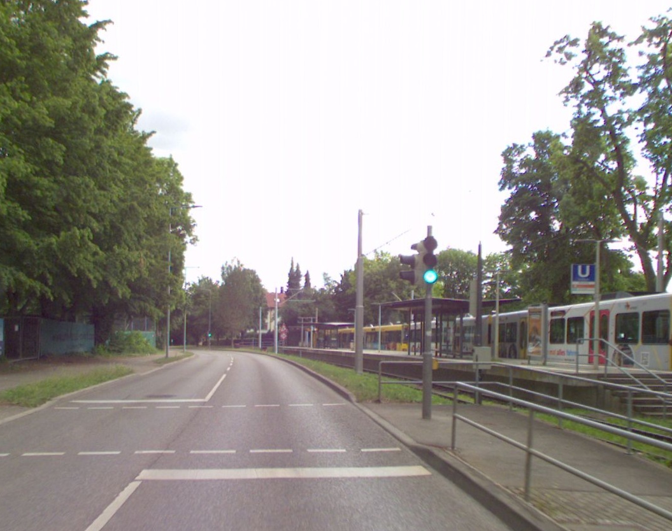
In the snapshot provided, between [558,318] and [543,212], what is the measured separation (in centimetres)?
1601

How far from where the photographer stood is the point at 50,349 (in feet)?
100

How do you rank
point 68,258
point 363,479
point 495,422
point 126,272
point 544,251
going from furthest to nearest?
point 544,251 > point 126,272 > point 68,258 > point 495,422 > point 363,479

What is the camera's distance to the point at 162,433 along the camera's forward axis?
9.37 metres

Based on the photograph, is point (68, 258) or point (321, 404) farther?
point (68, 258)

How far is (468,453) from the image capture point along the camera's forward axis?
818 centimetres

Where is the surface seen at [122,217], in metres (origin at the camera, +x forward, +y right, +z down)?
(22.96, -8.21, -1.78)

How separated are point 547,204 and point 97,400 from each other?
36860 mm

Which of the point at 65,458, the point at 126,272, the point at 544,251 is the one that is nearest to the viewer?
the point at 65,458

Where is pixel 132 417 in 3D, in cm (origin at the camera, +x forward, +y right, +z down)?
(1132, -396, 288)

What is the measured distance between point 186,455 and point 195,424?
2849 mm

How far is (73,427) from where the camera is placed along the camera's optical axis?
32.6ft

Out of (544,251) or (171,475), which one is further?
(544,251)

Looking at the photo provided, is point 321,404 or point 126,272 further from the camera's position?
point 126,272

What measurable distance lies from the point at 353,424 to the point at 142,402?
19.2 feet

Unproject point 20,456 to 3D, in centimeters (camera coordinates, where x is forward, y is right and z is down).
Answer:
(752, -418, 247)

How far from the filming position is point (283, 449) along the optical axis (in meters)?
8.10

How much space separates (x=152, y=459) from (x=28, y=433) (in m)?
3.48

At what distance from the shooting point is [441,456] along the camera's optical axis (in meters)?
7.00

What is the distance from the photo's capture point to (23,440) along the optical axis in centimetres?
869

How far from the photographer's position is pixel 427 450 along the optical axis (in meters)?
7.47

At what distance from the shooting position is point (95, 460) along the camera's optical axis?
7289 millimetres

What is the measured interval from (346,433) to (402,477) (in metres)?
2.99
